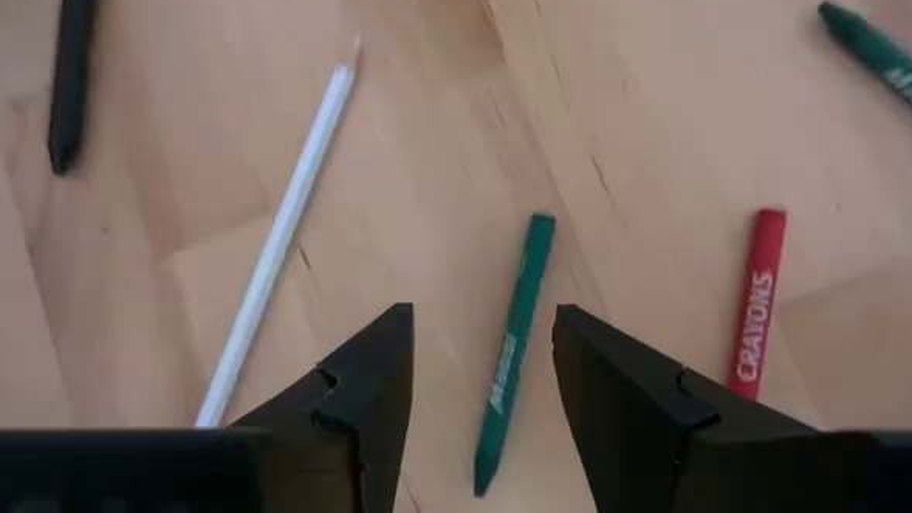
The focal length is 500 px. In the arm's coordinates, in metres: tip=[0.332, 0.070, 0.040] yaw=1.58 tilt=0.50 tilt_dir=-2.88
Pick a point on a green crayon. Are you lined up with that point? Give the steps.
Green crayon: at (864, 41)
Going straight down, the gripper lands at: (496, 313)
Error right in the image ~ 0.113 m
Error up in the image ~ 0.084 m
Image right, in the arm's axes = (cos(yaw), sin(yaw)) = (cos(1.58), sin(1.58)) = (-0.009, 1.000)
Image up, in the arm's axes = (-sin(yaw), cos(yaw)) = (-1.000, -0.009)
Move = error right * image right + error up * image up = 0.113 * (-0.009, 1.000) + 0.084 * (-1.000, -0.009) = (-0.085, 0.112) m
New position = tip + move = (0.332, 0.070) + (-0.085, 0.112) = (0.247, 0.182) m
Length of the move = sqrt((-0.085)**2 + 0.112**2) = 0.141 m
Lined up (within 0.02 m)? 0.141 >= 0.02, so no
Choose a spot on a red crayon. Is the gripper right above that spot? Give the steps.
Red crayon: at (771, 219)
Going straight down, the gripper lands at: (496, 313)
Error right in the image ~ 0.083 m
Error up in the image ~ 0.029 m
Image right, in the arm's axes = (cos(yaw), sin(yaw)) = (cos(1.58), sin(1.58)) = (-0.009, 1.000)
Image up, in the arm's axes = (-sin(yaw), cos(yaw)) = (-1.000, -0.009)
Move = error right * image right + error up * image up = 0.083 * (-0.009, 1.000) + 0.029 * (-1.000, -0.009) = (-0.030, 0.083) m
New position = tip + move = (0.332, 0.070) + (-0.030, 0.083) = (0.302, 0.153) m
Length of the move = sqrt((-0.030)**2 + 0.083**2) = 0.088 m
Lined up (within 0.02 m)? 0.088 >= 0.02, so no
